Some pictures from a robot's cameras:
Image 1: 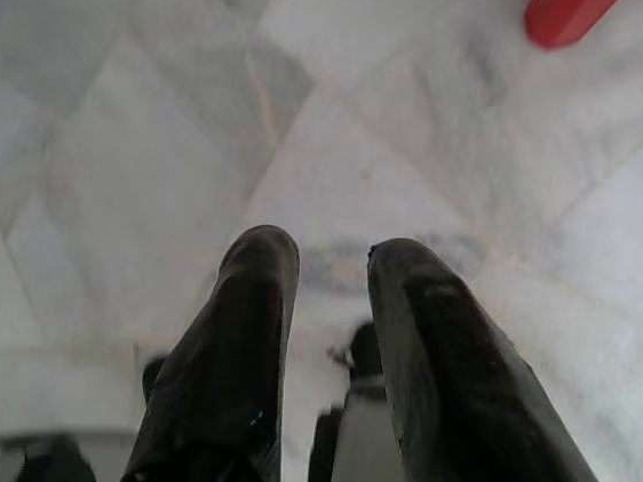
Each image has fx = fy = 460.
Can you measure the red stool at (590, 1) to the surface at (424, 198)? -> Approx. 287 millimetres
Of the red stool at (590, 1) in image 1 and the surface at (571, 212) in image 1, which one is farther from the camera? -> The surface at (571, 212) in image 1
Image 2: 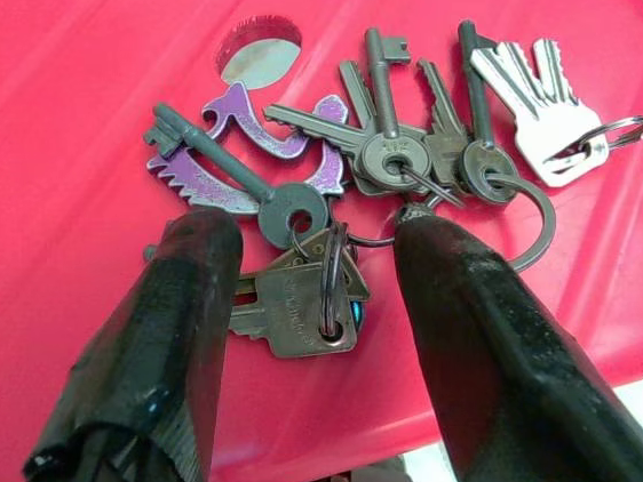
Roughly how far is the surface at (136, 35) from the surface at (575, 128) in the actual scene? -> Approx. 142 millimetres
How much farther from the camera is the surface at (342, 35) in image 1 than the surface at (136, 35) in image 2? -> 495 millimetres
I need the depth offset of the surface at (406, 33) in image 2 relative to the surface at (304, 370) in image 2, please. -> Approx. 27 millimetres
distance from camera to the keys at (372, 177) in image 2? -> Approx. 122 millimetres
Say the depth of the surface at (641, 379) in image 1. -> Approx. 601 millimetres
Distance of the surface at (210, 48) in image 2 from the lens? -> Approx. 151 millimetres
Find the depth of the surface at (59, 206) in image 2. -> Approx. 133 millimetres
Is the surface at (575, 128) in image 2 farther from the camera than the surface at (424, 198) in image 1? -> Nope
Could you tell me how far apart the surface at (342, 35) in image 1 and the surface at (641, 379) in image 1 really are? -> Approx. 599 millimetres
